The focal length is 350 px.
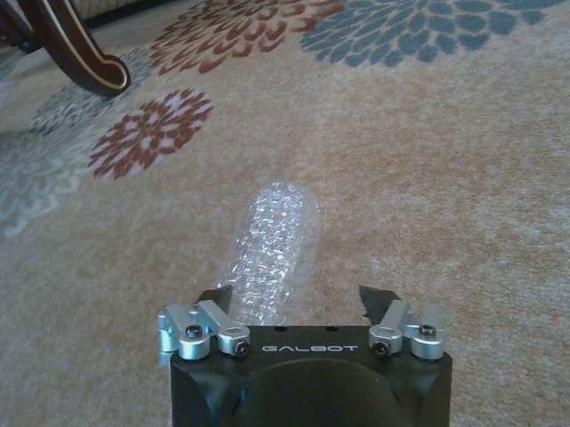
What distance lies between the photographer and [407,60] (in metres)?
0.428

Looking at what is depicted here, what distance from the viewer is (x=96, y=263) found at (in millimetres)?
369

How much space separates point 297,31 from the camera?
1.944 feet

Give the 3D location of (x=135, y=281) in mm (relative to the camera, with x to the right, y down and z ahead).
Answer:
(-139, 63, 335)

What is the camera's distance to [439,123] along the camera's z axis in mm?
341

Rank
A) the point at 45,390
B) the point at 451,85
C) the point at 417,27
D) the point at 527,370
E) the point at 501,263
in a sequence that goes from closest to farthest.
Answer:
the point at 527,370, the point at 501,263, the point at 45,390, the point at 451,85, the point at 417,27

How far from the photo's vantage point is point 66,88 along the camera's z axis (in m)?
0.814

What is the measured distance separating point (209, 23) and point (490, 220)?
2.481 feet

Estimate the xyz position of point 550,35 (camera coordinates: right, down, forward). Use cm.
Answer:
(29.0, -19.5, 37.1)

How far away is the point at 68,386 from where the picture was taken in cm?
28.1

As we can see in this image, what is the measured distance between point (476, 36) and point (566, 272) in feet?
1.053

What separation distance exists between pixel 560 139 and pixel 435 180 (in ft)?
0.339

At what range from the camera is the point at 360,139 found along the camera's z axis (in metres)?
0.365

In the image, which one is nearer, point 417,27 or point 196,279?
point 196,279

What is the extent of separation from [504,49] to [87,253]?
0.514 meters

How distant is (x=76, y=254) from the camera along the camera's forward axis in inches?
15.31

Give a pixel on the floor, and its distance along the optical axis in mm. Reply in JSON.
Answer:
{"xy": [462, 177], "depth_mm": 292}

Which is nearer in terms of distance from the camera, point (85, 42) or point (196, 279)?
point (196, 279)
